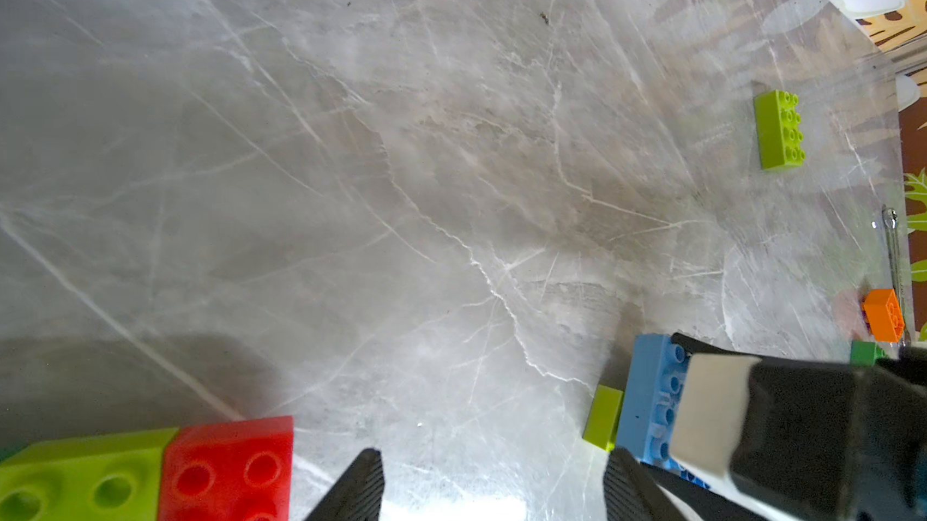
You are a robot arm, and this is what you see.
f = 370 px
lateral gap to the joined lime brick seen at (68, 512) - left: 10.4 centimeters
